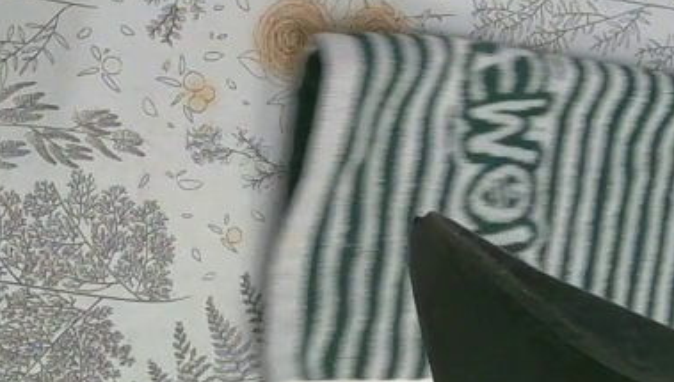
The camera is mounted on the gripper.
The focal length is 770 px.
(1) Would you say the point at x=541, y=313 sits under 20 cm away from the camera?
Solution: yes
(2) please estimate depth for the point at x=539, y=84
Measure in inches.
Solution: approx. 16.1 in
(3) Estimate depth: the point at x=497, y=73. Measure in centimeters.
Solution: approx. 39.5 cm
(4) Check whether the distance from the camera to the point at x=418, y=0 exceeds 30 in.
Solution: no
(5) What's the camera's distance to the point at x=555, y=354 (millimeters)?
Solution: approx. 94 mm
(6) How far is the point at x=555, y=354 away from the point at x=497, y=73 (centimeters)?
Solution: approx. 31.5 cm
